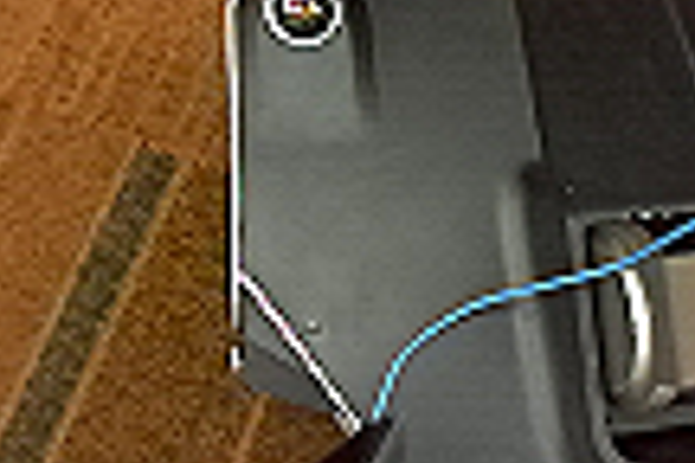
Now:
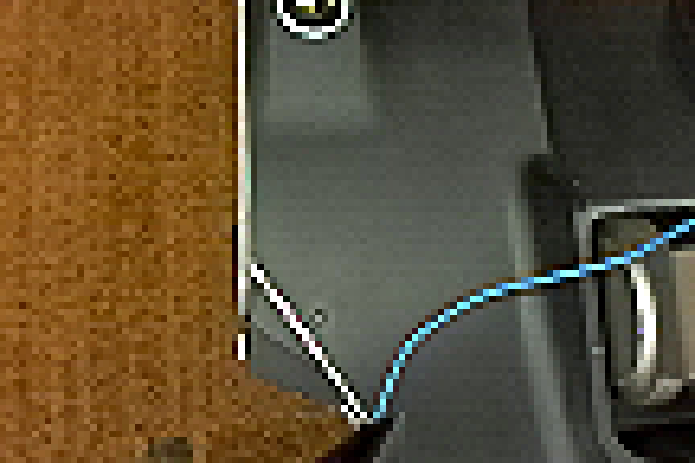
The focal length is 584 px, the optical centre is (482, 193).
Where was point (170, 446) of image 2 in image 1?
[158, 158]
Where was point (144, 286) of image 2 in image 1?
[202, 18]
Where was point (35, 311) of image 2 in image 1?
out of view
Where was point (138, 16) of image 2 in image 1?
out of view
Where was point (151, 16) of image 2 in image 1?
out of view
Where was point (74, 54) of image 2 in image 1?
out of view
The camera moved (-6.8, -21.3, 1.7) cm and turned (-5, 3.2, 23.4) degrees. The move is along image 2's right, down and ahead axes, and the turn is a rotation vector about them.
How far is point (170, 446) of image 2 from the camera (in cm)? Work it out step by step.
Same point in image 1: (158, 158)
Lens distortion: small
With the camera's turn undone = (158, 158) rotated by (5, -3.2, -23.4) degrees = (118, 249)
Parallax in y = 249 - 446 = -197 px
Pixels from centre = 249 - 193 = 56 px
Depth = (focal length * move down - pixels from centre * move ahead) / parallax = (584 * (-21.3) - 56 * 1.7) / (-197) = (-12439.2 - 95.2) / (-197) = -12534.4 / (-197) = 63.6 cm
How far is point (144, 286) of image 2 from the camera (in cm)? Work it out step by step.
Same point in image 1: (202, 18)
Lens distortion: small
With the camera's turn undone = (202, 18) rotated by (5, -3.2, -23.4) degrees = (95, 97)
Parallax in y = 97 - 286 = -189 px
Pixels from centre = 97 - 193 = -96 px
Depth = (focal length * move down - pixels from centre * move ahead) / parallax = (584 * (-21.3) - (-96) * 1.7) / (-189) = (-12439.2 - (-163.2)) / (-189) = -12276 / (-189) = 65.0 cm
